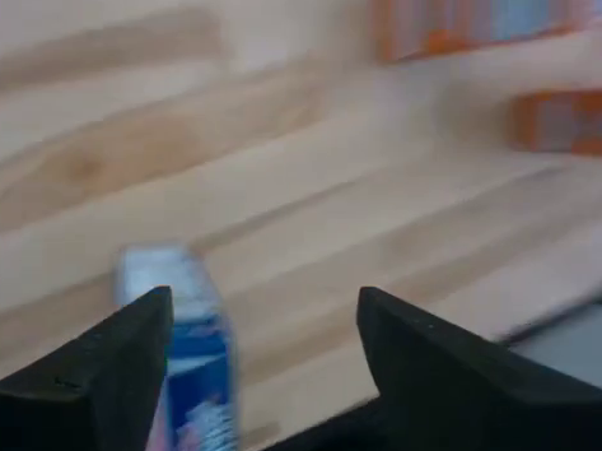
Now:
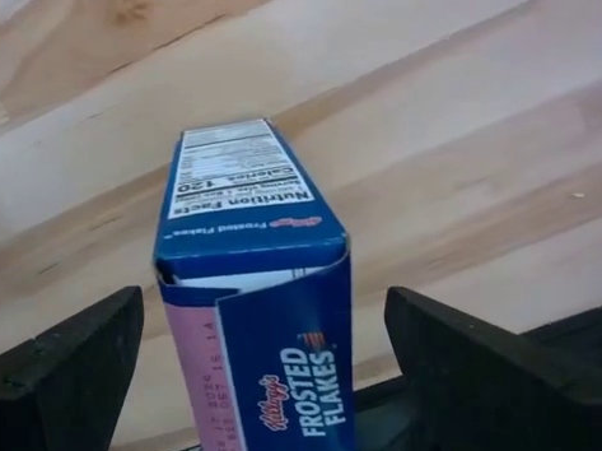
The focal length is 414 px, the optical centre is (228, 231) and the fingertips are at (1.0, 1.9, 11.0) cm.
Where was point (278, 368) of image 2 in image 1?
[192, 421]
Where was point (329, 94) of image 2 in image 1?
[228, 228]
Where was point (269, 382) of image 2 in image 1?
[187, 428]
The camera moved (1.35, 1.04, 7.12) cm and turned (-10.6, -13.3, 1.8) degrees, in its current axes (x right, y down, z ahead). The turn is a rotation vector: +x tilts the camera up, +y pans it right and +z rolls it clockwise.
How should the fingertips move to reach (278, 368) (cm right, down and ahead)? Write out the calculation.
Same point in image 1: (192, 421)
Lens distortion: small
With the camera's turn undone = (192, 421) rotated by (10.6, 13.3, -1.8) degrees = (293, 335)
Disparity in y = 335 - 368 = -33 px
Pixels from centre = 335 - 231 = 104 px
Depth = (focal length * move down - pixels from centre * move ahead) / disparity = (414 * 1.04 - 104 * 7.12) / (-33) = (430.56 - 740.48) / (-33) = -309.92 / (-33) = 9.4 cm
Right of the camera = (x - centre x) * depth / focal length = (278 - 228) * 9.4 / 414 = 1.1 cm
Down from the camera = (y - centre y) * depth / focal length = (368 - 231) * 9.4 / 414 = 3.1 cm
From the fingertips = (right, down, depth) - fingertips = (1.1, 3.1, 9.4) - (1.0, 1.9, 11.0) = (0.1, 1.2, -1.6) cm
Would closing now pinch that exact spot? yes
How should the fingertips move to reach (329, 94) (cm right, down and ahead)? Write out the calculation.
Same point in image 1: (228, 228)
Lens distortion: small
With the camera's turn undone = (228, 228) rotated by (10.6, 13.3, -1.8) degrees = (326, 147)
Disparity in y = 147 - 94 = 53 px
Pixels from centre = 147 - 231 = -84 px
Depth = (focal length * move down - pixels from centre * move ahead) / disparity = (414 * 1.04 - (-84) * 7.12) / 53 = (430.56 - (-598.08)) / 53 = 1028.64 / 53 = 19.4 cm
Right of the camera = (x - centre x) * depth / focal length = (329 - 228) * 19.4 / 414 = 4.7 cm
Down from the camera = (y - centre y) * depth / focal length = (94 - 231) * 19.4 / 414 = -6.4 cm
From the fingertips = (right, down, depth) - fingertips = (4.7, -6.4, 19.4) - (1.0, 1.9, 11.0) = (3.7, -8.3, 8.4) cm
Would closing now pinch that exact spot? no
